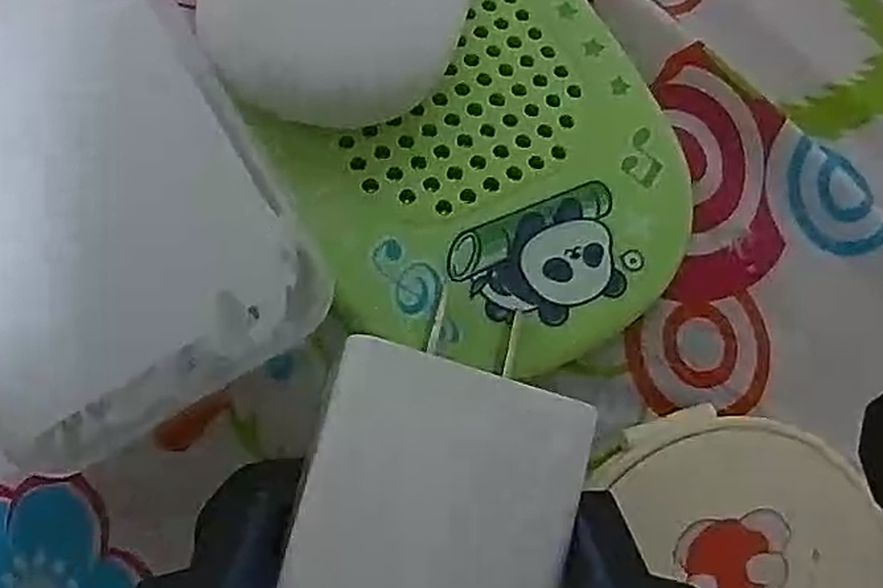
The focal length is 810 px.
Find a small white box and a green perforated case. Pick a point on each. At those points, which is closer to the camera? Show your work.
Small white box: pixel (442, 486), depth ≈ 10.8 cm
Green perforated case: pixel (530, 194), depth ≈ 14.3 cm
Compare the depths: 10.8 < 14.3
Answer: small white box
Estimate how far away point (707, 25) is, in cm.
16.3
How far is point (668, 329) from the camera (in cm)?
14.7
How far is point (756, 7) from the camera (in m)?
0.17
